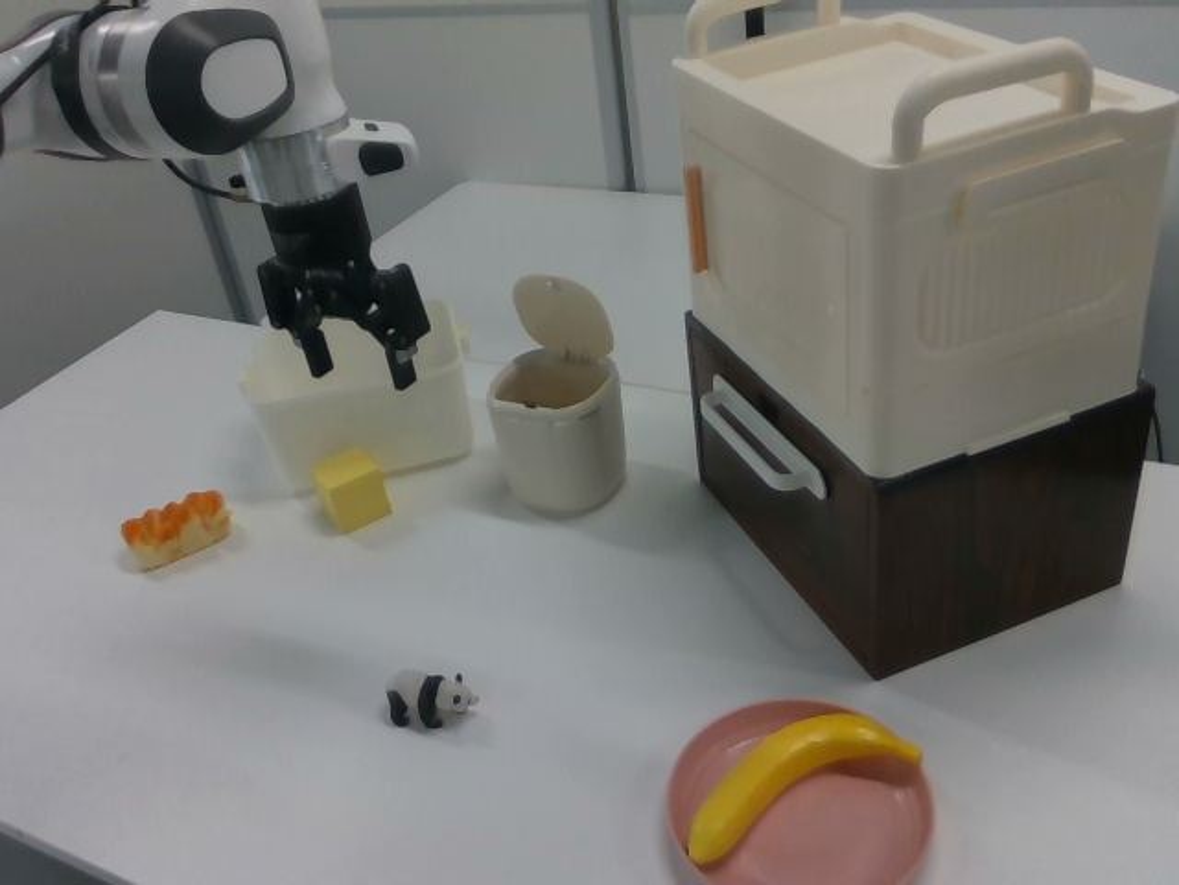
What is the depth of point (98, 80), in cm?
70.3
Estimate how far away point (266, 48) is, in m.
0.729
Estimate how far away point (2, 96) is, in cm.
71.1
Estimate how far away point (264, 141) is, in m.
0.790
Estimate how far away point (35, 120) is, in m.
0.735
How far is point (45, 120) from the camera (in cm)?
73.8
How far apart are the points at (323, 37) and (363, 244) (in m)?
0.151
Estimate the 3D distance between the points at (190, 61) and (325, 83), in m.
0.128
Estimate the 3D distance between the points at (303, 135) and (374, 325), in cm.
15.4
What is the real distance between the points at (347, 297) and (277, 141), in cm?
13.3
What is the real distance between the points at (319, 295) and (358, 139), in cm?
13.8
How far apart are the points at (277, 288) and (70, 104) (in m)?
0.229
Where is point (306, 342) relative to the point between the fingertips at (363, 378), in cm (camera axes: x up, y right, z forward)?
3.1, -4.7, -0.3
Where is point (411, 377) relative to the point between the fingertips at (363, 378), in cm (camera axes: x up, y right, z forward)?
0.0, 4.6, -3.5
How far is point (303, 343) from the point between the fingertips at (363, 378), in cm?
5.8
